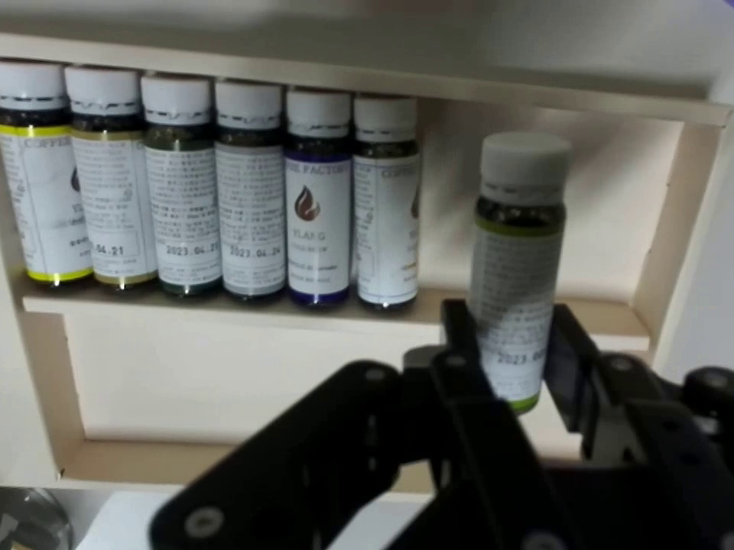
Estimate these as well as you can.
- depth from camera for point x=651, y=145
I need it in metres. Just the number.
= 0.206
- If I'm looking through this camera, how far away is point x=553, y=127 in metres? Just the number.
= 0.206
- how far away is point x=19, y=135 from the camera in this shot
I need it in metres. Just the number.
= 0.192
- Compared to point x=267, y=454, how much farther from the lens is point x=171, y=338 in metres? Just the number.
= 0.153
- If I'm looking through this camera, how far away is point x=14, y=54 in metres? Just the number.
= 0.183
